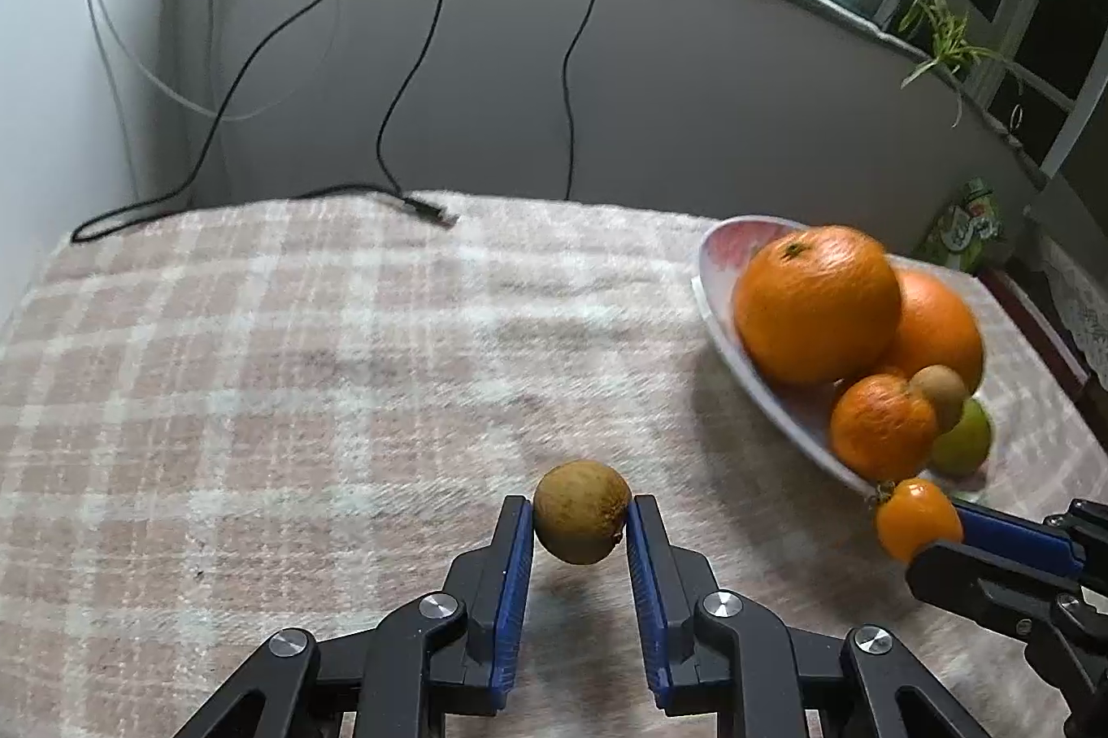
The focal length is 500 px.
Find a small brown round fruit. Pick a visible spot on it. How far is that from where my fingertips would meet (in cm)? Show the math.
Where the fingertips would meet: at (579, 511), depth ≈ 13.1 cm
Small brown round fruit: at (582, 500), depth ≈ 11.6 cm
Ahead = object depth - fingertip depth = 11.6 - 13.1 = -1.5 cm
Right of the fingertips ≈ 0.1 cm
Down from the fingertips ≈ -0.7 cm
Straight-line distance = √(ahead² + right² + down²) = √((-1.5)² + 0.1² + (-0.7)²) = 1.7 cm
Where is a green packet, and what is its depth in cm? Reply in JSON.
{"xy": [966, 224], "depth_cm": 70.1}
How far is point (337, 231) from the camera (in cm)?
20.8
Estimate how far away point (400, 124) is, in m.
0.43
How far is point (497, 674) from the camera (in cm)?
6.9
